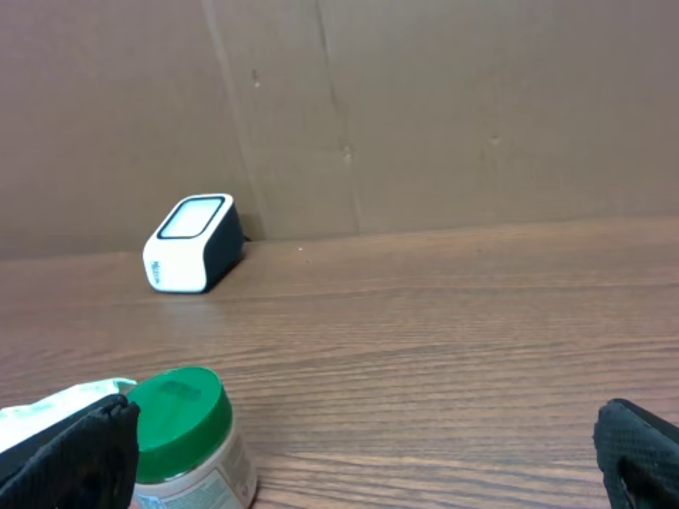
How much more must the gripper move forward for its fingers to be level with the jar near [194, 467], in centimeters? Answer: 10.2
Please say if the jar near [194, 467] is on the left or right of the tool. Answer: left
